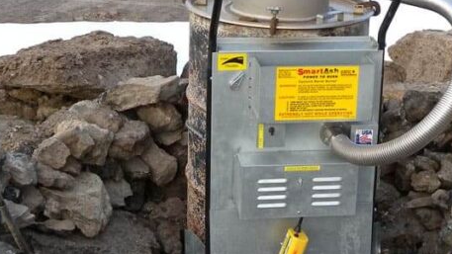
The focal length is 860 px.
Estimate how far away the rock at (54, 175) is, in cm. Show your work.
Edge pixels: (35, 166), (73, 181)
Real size: about 21.8 cm
Apparent size = sqrt((73 - 35)^2 + (181 - 166)^2) = 41 px
Distance from the camera = focal length * real size / apparent size = 860 * 21.8 / 41 = 457.3 cm
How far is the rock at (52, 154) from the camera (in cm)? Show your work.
Edge pixels: (58, 136), (39, 164)
Real size: about 18.0 cm
Apparent size = sqrt((58 - 39)^2 + (164 - 136)^2) = 34 px
Distance from the camera = focal length * real size / apparent size = 860 * 18.0 / 34 = 455.3 cm
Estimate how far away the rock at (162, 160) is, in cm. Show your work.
Edge pixels: (141, 153), (175, 177)
Real size: about 24.3 cm
Apparent size = sqrt((175 - 141)^2 + (177 - 153)^2) = 42 px
Distance from the camera = focal length * real size / apparent size = 860 * 24.3 / 42 = 497.6 cm
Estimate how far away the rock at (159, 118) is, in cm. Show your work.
Edge pixels: (139, 119), (181, 114)
Real size: about 25.3 cm
Apparent size = sqrt((181 - 139)^2 + (119 - 114)^2) = 42 px
Distance from the camera = focal length * real size / apparent size = 860 * 25.3 / 42 = 518.0 cm
